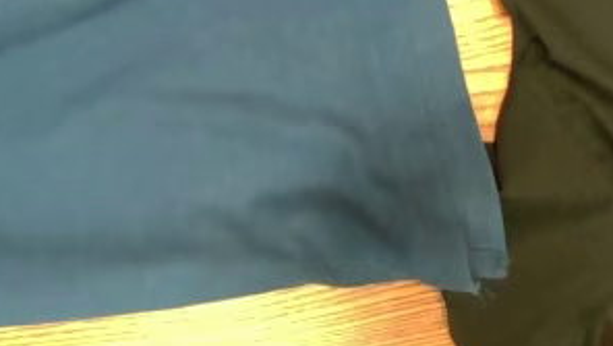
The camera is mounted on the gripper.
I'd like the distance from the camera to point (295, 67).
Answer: Looks like 342 mm.
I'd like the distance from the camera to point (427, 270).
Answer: Looks like 344 mm.
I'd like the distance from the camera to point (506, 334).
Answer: Looks like 341 mm.
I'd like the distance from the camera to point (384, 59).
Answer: Looks like 340 mm.
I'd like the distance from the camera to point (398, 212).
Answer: Looks like 346 mm.
